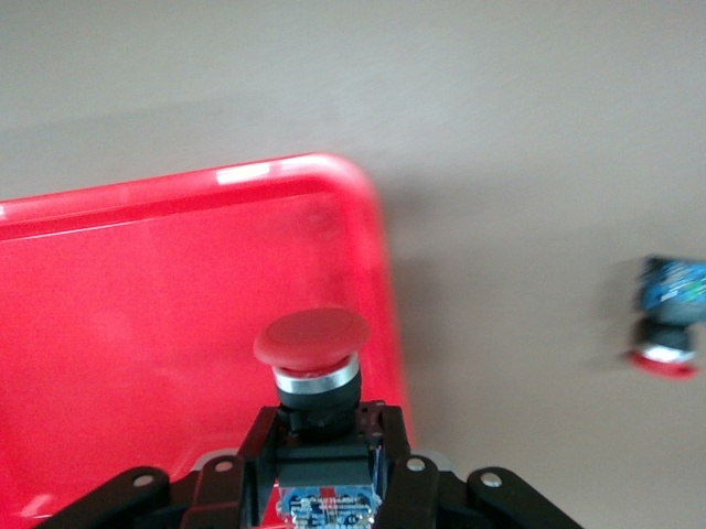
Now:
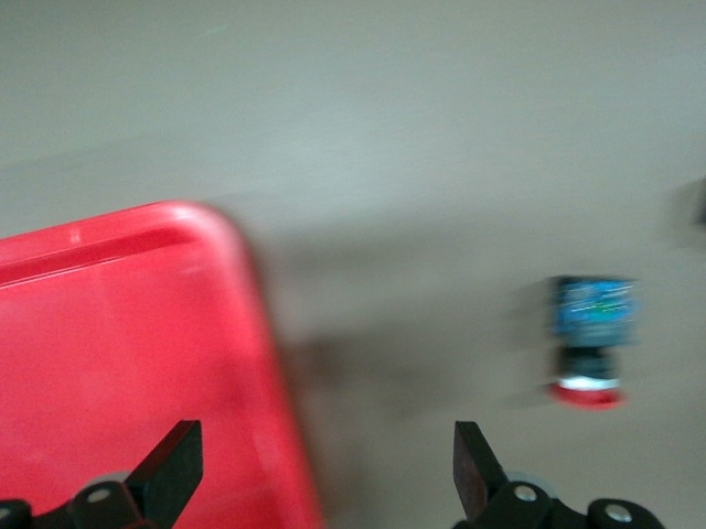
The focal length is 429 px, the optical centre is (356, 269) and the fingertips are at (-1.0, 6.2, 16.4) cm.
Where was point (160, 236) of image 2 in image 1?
[302, 183]
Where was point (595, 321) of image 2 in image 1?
[683, 299]
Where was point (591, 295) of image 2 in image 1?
[683, 276]
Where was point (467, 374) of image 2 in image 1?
[552, 335]
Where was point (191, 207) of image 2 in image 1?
[337, 159]
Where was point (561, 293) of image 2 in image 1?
[652, 271]
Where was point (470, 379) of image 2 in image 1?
[554, 340]
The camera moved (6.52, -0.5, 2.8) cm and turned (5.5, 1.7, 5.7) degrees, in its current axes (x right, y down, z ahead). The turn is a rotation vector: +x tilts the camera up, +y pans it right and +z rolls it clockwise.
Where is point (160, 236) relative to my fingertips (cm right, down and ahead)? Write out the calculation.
Match in image 1: (302, 183)
Lens distortion: small
Corrected for the turn = (302, 183) rotated by (-5.5, -1.7, -5.7) degrees = (284, 231)
Shift in x = 284 - 160 = 124 px
Pixels from centre = 284 - 356 = -72 px
Depth = (focal length · move right - pixels from centre · move ahead) / shift = (429 · 6.52 - (-72) · 2.8) / 124 = (2797.08 - (-201.6)) / 124 = 2998.68 / 124 = 24.2 cm
Right of the camera = (x - centre x) · depth / focal length = (160 - 356) · 24.2 / 429 = -11.1 cm
Down from the camera = (y - centre y) · depth / focal length = (236 - 269) · 24.2 / 429 = -1.9 cm
Offset = (right, down, depth) - fingertips = (-11.1, -1.9, 24.2) - (-1.0, 6.2, 16.4) = (-10.1, -8.1, 7.8) cm
Between the fingers? no
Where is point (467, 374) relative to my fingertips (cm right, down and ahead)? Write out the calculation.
Match in image 1: (552, 335)
Lens distortion: small
Corrected for the turn = (552, 335) rotated by (-5.5, -1.7, -5.7) degrees = (548, 357)
Shift in x = 548 - 467 = 81 px
Pixels from centre = 548 - 356 = 192 px
Depth = (focal length · move right - pixels from centre · move ahead) / shift = (429 · 6.52 - 192 · 2.8) / 81 = (2797.08 - 537.6) / 81 = 2259.48 / 81 = 27.9 cm
Right of the camera = (x - centre x) · depth / focal length = (467 - 356) · 27.9 / 429 = 7.2 cm
Down from the camera = (y - centre y) · depth / focal length = (374 - 269) · 27.9 / 429 = 6.8 cm
Offset = (right, down, depth) - fingertips = (7.2, 6.8, 27.9) - (-1.0, 6.2, 16.4) = (8.2, 0.6, 11.5) cm
Between the fingers? no
